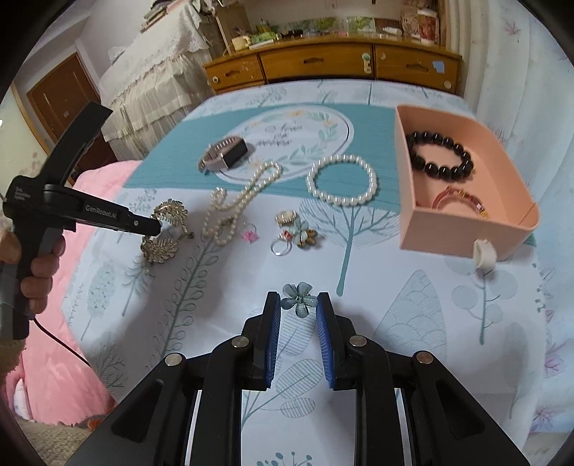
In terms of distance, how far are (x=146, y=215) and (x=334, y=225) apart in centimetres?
22.0

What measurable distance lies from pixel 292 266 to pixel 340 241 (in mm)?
37

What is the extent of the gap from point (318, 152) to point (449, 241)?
0.151 m

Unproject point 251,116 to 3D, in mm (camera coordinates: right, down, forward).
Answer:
(-70, -204, 302)

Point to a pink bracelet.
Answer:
(459, 199)

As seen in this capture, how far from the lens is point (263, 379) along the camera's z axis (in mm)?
62

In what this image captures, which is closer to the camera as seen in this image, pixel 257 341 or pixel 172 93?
pixel 257 341

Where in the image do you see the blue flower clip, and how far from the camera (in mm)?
[299, 298], 125 mm

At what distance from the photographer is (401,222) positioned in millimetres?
140

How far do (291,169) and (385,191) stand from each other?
0.091 m

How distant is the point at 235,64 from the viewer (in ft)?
2.485

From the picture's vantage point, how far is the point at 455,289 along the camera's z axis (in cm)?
11.3

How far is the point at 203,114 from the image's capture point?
37.8 centimetres

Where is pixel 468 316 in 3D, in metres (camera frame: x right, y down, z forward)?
(0.109, 0.045, 0.101)

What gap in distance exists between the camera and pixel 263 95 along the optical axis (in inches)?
14.11

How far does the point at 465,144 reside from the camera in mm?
189

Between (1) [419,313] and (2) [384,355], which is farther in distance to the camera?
(1) [419,313]

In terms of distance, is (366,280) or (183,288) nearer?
(366,280)

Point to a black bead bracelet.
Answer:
[441,156]

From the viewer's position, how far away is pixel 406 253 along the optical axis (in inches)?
5.29
